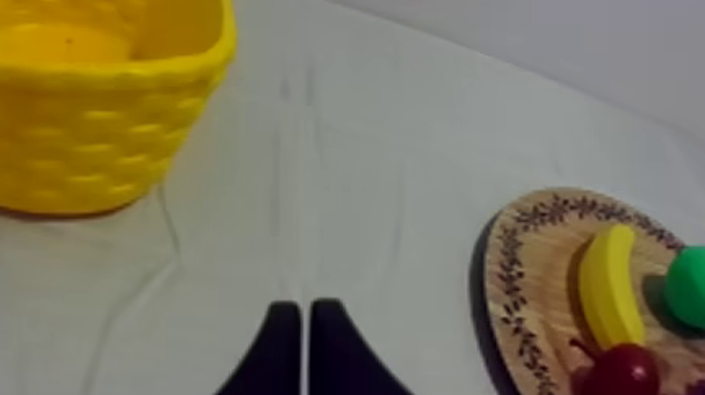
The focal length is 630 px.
Please report the distance between the lens and the board near (518, 292).
=> The board near (518, 292) sits about 42.5 centimetres away.
What's the depth to the banana near (607, 286)?
=> Depth: 43.0 centimetres.
What's the z-distance of the spot at (539, 15) from the camera?
=> Estimated at 70.1 centimetres.
Verify: the spot at (575, 345) has smaller depth from the camera than the spot at (653, 84).
=> yes
How far is the spot at (110, 8) from me, looking through this camera?
=> Somewhere near 45.9 centimetres.
What is the direct line distance between the spot at (575, 345) and the board near (518, 292)?
=> Roughly 5.7 centimetres.
how far away is the spot at (146, 53) from the camera in this shot
=> Looks like 46.0 centimetres.
